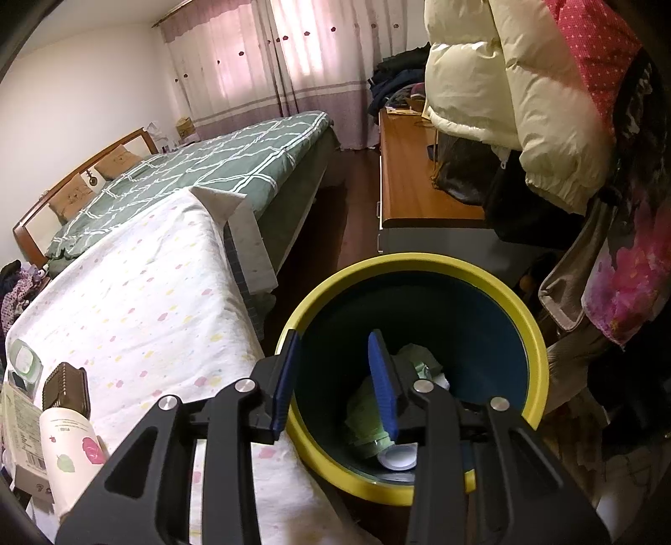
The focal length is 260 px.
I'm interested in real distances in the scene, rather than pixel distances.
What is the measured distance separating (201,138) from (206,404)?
362.3cm

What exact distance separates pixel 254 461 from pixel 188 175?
58.60 inches

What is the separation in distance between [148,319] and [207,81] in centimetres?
340.4

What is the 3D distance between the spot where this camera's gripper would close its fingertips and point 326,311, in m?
0.13

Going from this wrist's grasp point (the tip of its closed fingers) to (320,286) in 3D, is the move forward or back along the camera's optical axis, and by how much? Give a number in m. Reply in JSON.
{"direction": "forward", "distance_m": 0.126}

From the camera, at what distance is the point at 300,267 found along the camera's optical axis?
1.47 m

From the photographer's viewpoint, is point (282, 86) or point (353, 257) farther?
point (282, 86)

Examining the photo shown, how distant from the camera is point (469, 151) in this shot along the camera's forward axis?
1.544 ft

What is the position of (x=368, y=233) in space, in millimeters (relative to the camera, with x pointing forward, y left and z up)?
(1609, -226, 255)

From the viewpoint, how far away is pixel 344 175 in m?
2.29

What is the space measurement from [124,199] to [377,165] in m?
2.20

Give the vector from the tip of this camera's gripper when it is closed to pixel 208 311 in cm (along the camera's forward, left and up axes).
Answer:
(6.1, 10.2, 0.6)

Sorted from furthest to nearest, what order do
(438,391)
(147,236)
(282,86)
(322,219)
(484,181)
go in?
1. (282,86)
2. (322,219)
3. (484,181)
4. (147,236)
5. (438,391)

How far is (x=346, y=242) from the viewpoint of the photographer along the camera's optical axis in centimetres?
158.1

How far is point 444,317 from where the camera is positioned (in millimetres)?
281

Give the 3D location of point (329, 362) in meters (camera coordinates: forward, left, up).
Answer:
(0.269, 0.004, -0.096)

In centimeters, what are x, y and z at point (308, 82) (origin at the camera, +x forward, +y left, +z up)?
(221.7, 26.6, 206.6)

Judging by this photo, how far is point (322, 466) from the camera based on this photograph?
134 mm

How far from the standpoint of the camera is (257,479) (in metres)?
0.10

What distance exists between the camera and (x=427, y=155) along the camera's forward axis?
813mm

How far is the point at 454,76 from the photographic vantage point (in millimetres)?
199

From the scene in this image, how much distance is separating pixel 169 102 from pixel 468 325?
12.856ft

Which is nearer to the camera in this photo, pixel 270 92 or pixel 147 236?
pixel 147 236

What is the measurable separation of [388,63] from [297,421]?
8.991 ft

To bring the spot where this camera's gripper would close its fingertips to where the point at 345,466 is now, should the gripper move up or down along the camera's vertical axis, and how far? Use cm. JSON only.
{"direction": "down", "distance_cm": 10.5}

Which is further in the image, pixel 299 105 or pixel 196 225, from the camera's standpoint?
pixel 299 105

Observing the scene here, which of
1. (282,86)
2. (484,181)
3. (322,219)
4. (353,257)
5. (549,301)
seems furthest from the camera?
(282,86)
